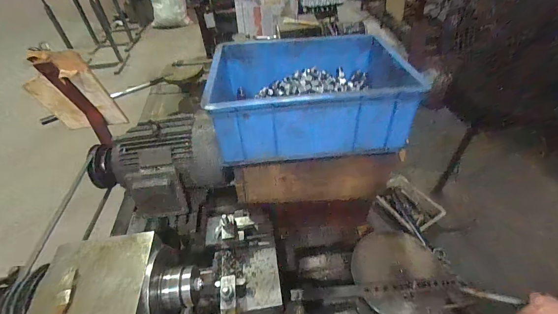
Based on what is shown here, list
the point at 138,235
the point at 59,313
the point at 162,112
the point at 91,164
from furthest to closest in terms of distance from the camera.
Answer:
the point at 162,112 > the point at 91,164 > the point at 138,235 > the point at 59,313

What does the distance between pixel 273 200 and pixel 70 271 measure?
411 millimetres

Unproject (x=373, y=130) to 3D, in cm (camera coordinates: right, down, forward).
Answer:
(18.3, -5.2, 53.0)

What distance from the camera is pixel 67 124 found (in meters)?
0.93

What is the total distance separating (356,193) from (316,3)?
7.075 ft

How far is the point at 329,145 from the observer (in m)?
0.56

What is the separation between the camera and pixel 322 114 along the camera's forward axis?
0.51 metres

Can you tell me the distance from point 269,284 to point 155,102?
1.22 m

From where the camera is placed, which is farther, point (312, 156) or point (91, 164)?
point (91, 164)

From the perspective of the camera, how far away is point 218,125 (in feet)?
1.63

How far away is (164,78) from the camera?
1.31m

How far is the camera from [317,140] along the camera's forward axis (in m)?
0.55

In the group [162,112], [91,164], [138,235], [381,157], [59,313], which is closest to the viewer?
[59,313]

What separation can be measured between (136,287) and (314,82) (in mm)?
541

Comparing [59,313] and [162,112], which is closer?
[59,313]

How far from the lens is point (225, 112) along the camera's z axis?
1.574 feet

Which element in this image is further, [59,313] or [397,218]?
[397,218]

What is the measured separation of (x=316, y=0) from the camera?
7.568ft

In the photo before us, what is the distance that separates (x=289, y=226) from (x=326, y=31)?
90.1 cm

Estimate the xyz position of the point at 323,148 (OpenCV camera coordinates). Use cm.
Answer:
(9.2, -1.8, 56.5)

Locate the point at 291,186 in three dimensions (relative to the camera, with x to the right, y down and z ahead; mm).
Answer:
(30, 70, 647)

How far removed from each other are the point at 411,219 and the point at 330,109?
501 mm

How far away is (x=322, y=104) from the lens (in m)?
0.50
